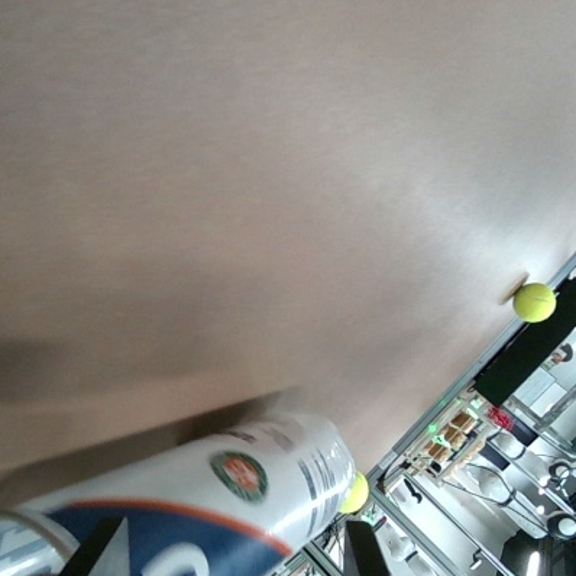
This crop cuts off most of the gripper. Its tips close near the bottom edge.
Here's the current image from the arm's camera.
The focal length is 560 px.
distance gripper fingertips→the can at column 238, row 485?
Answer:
It measures 61 mm.
